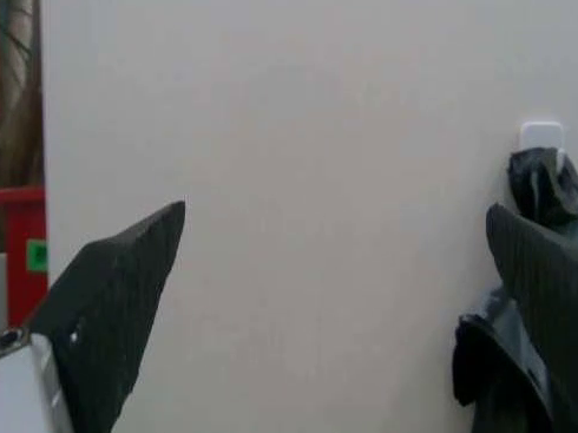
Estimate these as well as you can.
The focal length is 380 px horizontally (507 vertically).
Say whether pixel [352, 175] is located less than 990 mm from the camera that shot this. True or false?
True.
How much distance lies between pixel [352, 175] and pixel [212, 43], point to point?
That's roughly 202 mm.
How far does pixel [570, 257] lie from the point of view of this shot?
Estimated at 86 mm.
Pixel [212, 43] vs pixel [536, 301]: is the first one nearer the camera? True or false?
False.
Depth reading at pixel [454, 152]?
About 445 mm from the camera.
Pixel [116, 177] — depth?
468 mm or so.
